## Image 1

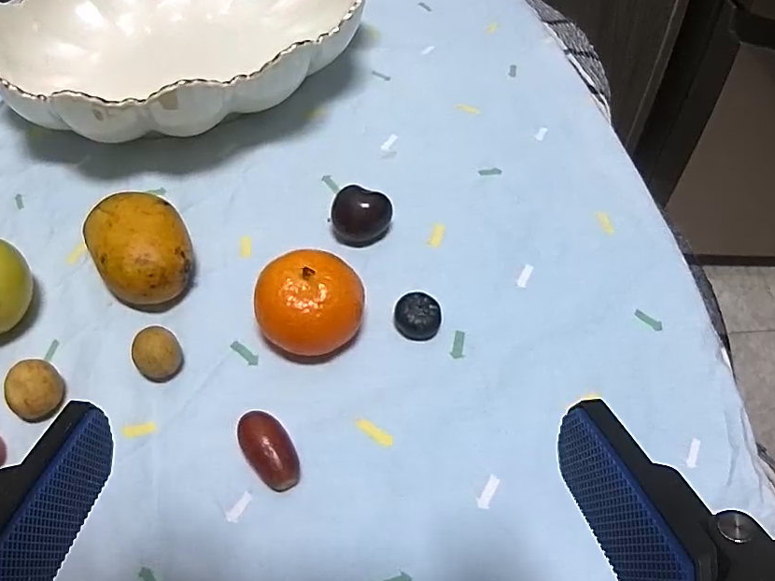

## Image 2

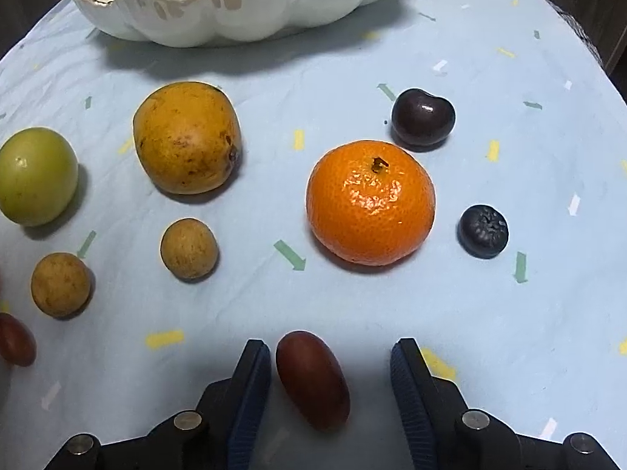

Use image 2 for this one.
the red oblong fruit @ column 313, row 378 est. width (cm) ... 1.9
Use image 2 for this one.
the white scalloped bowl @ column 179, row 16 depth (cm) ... 16.0
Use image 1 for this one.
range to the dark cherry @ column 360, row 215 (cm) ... 27.8
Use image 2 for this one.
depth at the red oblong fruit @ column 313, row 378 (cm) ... 10.8
